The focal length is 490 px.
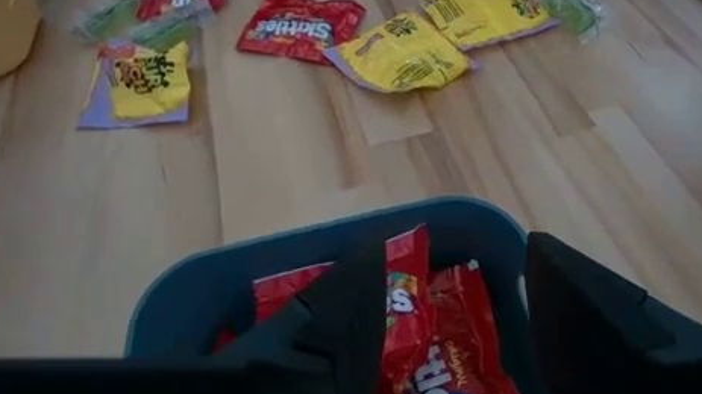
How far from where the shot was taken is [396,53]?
33.2 centimetres

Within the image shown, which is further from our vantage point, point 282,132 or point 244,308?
point 282,132

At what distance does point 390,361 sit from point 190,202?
6.52 inches

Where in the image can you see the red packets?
[435,344]

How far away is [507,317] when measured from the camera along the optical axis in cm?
21.1

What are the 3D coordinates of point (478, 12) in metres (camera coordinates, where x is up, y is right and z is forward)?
(0.135, 0.093, 0.349)

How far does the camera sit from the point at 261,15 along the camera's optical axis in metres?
0.38

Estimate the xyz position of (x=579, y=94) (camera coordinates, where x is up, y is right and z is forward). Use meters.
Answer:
(0.066, 0.148, 0.304)

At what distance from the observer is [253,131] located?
32.1 cm

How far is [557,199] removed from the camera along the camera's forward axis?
0.27 metres

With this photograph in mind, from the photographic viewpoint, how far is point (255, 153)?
1.017 feet

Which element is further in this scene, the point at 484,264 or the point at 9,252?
the point at 9,252

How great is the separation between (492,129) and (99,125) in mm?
256

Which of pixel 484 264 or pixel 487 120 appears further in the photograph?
pixel 487 120

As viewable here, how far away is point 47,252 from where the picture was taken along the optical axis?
0.29 meters

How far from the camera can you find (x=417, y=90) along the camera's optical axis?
324 mm

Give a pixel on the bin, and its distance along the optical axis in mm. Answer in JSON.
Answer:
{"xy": [213, 281], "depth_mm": 214}

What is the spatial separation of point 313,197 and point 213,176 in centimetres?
6.5

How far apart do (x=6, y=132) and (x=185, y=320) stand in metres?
0.23
